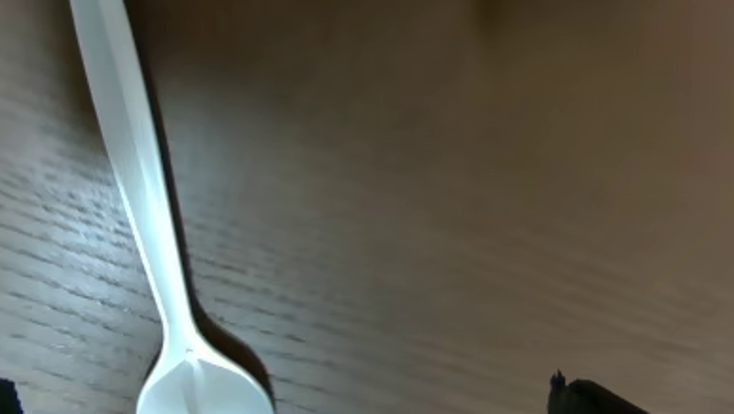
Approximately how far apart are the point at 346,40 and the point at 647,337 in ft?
0.410

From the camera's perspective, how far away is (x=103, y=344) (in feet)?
0.498

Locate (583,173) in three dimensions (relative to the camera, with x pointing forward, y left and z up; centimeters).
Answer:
(16.3, -5.4, 0.8)

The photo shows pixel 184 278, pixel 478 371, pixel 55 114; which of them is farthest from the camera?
pixel 478 371

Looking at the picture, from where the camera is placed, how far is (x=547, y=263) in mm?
172

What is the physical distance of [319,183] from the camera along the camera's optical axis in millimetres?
148

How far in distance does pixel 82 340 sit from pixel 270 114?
76 millimetres

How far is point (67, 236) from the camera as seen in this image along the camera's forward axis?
5.45 inches

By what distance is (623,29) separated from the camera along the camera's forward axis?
150mm

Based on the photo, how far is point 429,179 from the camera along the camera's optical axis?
0.506ft

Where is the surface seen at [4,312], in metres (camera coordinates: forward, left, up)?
(0.142, 0.090, -0.026)

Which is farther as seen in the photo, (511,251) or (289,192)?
(511,251)

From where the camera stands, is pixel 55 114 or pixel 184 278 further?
pixel 184 278

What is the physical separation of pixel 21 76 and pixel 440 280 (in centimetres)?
11.3

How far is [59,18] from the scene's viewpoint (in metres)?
0.120

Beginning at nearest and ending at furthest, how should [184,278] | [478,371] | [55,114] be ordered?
[55,114] → [184,278] → [478,371]

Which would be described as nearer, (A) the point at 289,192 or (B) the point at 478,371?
(A) the point at 289,192

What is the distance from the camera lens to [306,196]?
0.149 meters

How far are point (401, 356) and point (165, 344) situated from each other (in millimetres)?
64

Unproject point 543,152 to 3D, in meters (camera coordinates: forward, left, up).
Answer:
(0.159, -0.043, 0.013)

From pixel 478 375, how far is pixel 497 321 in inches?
0.71

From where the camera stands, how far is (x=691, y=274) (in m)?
0.185

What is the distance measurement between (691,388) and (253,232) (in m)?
0.145
